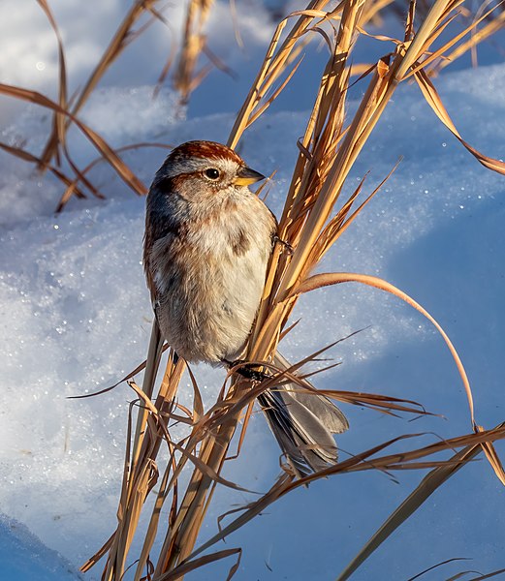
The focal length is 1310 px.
### Estimate how far from the lens the bird at <224, 286> is.
[A] 1.027 m
[B] 0.493 m
B

### I'd like to know the distance between the bird at <224, 286> and the surface at <404, 325>.
[A] 0.161 m
[B] 0.841 m
[C] 0.485 m
[D] 0.280 m
A

### How much farther from the camera is the surface at <404, 325> than the brown grass blade at <410, 505>?
[A] 0.085 m
[B] 0.167 m
B

